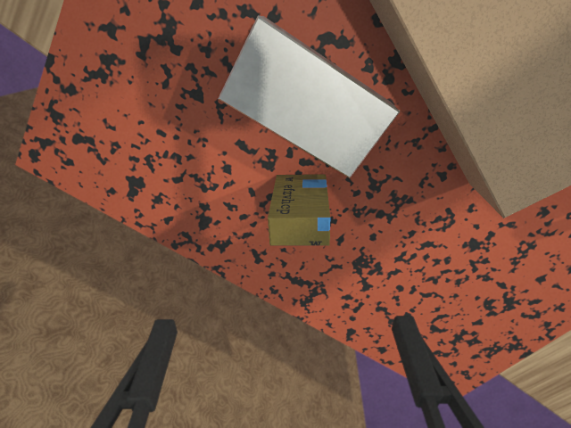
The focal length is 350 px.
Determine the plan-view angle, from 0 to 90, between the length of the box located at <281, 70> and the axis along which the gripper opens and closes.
approx. 31°
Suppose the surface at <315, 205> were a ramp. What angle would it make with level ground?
approx. 90°
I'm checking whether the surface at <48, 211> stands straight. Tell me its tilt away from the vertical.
approx. 0°
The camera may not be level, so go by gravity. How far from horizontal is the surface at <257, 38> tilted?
approx. 0°
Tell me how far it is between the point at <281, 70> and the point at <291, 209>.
approx. 6.5 centimetres
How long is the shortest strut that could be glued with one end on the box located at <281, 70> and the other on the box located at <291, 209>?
approx. 1.2 centimetres
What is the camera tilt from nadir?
approx. 29°
